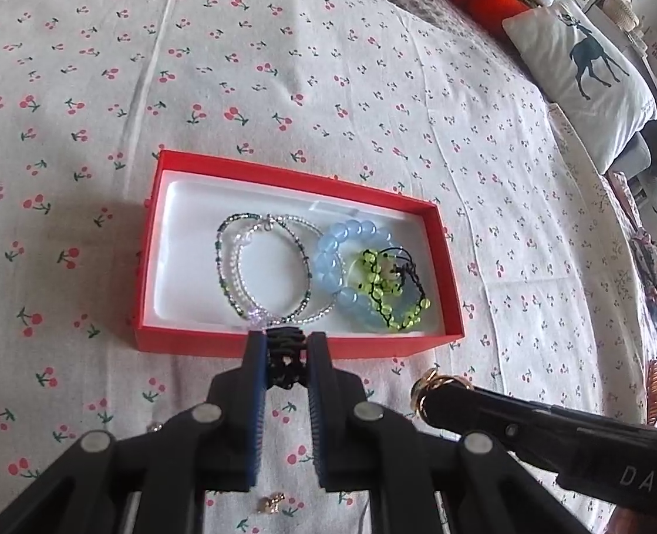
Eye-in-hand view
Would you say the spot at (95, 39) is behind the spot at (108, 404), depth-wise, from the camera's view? Yes
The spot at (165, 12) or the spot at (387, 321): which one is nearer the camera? The spot at (387, 321) sits closer.
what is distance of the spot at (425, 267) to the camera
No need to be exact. Looks like 23cm.
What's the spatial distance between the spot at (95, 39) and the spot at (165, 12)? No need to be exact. Approximately 7cm.
